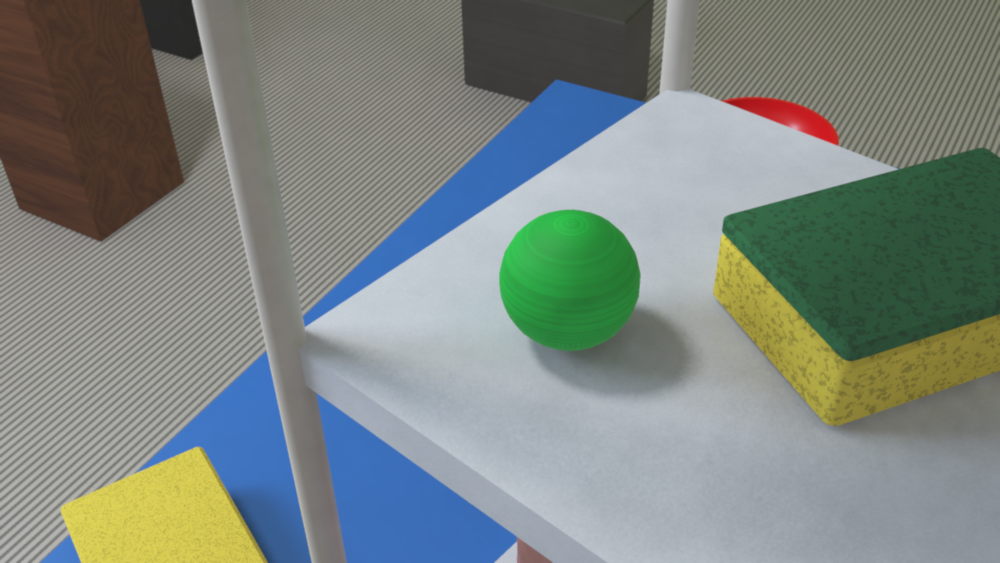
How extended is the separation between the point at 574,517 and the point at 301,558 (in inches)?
11.88

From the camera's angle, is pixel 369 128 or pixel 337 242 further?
pixel 369 128

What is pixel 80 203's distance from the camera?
5.989ft

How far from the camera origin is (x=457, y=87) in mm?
2268

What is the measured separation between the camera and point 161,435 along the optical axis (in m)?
1.52

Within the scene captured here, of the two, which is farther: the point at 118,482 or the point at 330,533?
the point at 118,482

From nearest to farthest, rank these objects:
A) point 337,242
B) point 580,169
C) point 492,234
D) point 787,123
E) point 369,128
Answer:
point 492,234 → point 580,169 → point 787,123 → point 337,242 → point 369,128

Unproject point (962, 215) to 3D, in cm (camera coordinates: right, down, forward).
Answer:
(14.2, -2.0, 32.9)

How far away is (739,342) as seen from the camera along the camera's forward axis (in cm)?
33.4

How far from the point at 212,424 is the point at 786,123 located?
0.49 metres

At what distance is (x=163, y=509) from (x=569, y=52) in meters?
1.68

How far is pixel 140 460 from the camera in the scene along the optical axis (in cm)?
147.9

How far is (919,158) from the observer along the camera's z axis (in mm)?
2026

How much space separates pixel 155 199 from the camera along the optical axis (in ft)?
6.40

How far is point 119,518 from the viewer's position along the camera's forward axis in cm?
52.4

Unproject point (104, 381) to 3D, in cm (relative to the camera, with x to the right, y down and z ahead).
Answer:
(-59.1, 14.9, 160.2)

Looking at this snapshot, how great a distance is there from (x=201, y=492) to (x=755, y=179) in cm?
31.4
